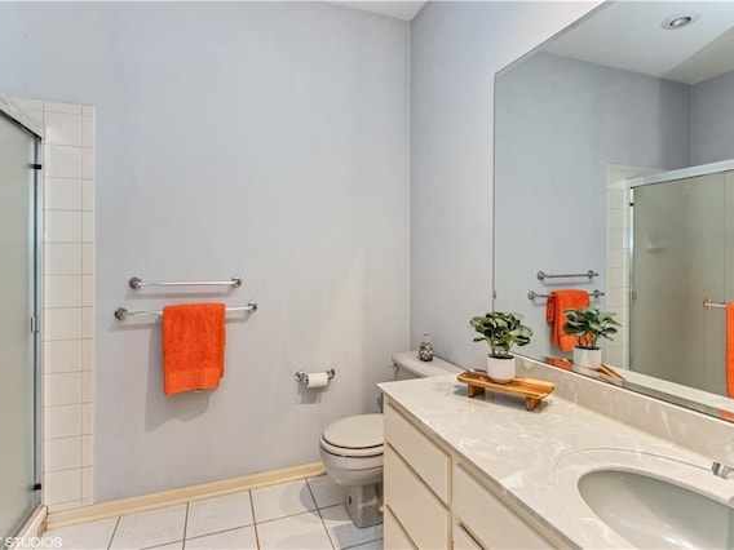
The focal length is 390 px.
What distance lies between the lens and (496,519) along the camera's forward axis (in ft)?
2.77

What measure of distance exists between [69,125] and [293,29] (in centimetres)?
122

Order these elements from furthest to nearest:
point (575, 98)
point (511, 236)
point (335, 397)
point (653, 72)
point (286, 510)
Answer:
point (335, 397), point (286, 510), point (511, 236), point (575, 98), point (653, 72)

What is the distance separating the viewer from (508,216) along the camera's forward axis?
63.8 inches

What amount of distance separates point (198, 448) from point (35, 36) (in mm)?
2066

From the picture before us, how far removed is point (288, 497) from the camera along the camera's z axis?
6.61 feet

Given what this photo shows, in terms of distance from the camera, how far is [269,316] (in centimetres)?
212

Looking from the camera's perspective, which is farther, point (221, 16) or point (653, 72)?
point (221, 16)

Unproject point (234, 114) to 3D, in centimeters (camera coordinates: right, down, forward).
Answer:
(-69, -85, 205)

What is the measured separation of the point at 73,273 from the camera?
71.0 inches

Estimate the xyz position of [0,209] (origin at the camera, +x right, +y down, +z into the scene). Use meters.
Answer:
(-1.39, -0.25, 1.49)

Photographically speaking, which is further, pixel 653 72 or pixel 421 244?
pixel 421 244

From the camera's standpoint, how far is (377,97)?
2.32 metres

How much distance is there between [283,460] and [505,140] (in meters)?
1.99

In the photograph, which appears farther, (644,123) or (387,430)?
(387,430)

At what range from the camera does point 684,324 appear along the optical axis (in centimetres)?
102

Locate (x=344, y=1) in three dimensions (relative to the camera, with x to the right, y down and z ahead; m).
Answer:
(-0.13, -1.54, 2.19)

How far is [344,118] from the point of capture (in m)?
2.25

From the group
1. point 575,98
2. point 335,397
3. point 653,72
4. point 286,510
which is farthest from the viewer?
point 335,397

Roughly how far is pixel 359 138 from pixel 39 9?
1.56 meters

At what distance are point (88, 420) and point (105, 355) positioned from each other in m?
0.31

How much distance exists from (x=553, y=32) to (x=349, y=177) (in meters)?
1.21

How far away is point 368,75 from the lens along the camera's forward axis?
230 cm
